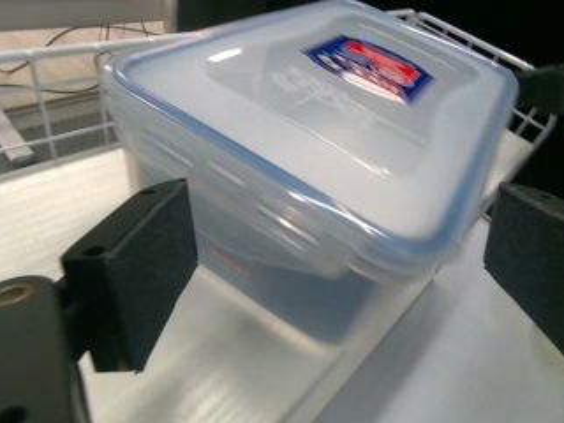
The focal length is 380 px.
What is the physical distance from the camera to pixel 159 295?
92 millimetres

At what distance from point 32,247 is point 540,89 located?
1.374ft

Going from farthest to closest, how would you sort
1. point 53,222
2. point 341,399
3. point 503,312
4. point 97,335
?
point 503,312
point 53,222
point 341,399
point 97,335

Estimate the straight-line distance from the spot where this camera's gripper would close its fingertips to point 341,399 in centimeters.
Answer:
27.6

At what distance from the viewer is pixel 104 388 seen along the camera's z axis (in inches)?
11.55

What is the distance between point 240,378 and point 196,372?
0.035 m

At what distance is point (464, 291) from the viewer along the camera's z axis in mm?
447

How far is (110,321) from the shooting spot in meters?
0.078

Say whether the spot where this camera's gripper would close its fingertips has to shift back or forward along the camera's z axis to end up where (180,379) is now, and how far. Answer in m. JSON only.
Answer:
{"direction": "forward", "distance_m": 0.196}

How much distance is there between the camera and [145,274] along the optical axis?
86 millimetres

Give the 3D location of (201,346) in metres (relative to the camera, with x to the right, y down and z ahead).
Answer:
(-0.067, 0.113, 0.328)

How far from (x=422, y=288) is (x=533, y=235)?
1.194 ft

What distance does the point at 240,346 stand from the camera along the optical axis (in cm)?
33.4

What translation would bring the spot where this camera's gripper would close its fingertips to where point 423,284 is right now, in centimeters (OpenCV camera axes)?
(14.3, 8.2, 31.6)

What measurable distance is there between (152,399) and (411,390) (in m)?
0.226

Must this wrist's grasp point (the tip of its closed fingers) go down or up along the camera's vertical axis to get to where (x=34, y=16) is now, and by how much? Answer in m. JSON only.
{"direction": "up", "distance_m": 0.656}

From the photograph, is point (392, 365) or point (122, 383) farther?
point (392, 365)

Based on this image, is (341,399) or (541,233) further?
(341,399)

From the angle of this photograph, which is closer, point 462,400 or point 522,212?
point 522,212

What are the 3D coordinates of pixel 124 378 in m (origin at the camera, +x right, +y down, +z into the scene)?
(-0.119, 0.127, 0.301)

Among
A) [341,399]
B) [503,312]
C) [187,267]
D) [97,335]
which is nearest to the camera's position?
[97,335]

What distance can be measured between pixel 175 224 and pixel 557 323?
92 mm

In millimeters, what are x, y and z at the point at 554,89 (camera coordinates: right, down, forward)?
(148, -67, 194)

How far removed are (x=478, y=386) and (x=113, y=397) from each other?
32.9cm

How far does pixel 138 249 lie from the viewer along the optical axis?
8.3cm

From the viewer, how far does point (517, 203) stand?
0.293 ft

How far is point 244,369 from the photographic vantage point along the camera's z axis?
0.321 m
